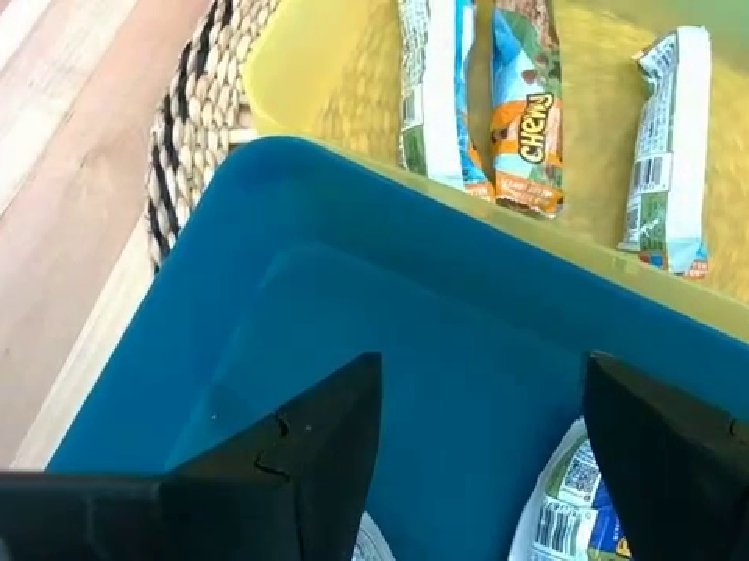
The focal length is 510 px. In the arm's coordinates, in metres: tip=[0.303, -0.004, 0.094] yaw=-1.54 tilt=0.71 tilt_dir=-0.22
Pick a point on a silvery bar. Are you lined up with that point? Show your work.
Silvery bar: pixel (564, 507)
Where the gripper would land, going straight down: (397, 412)
Gap right in the image ≈ 0.057 m
Gap up in the image ≈ -0.034 m
Image right, in the arm's axes = (cos(yaw), sin(yaw)) = (cos(-1.54), sin(-1.54)) = (0.031, -1.000)
Image up, in the arm's axes = (-sin(yaw), cos(yaw)) = (1.000, 0.031)
Move = gap right * image right + gap up * image up = 0.057 * (0.031, -1.000) + (-0.034) * (1.000, 0.031) = (-0.032, -0.058) m
Goal = tip + move = (0.303, -0.004) + (-0.032, -0.058) = (0.271, -0.062) m
Length of the move = sqrt((-0.032)^2 + (-0.058)^2) = 0.066 m
Lined up (within 0.02 m)? 0.066 >= 0.02, so no
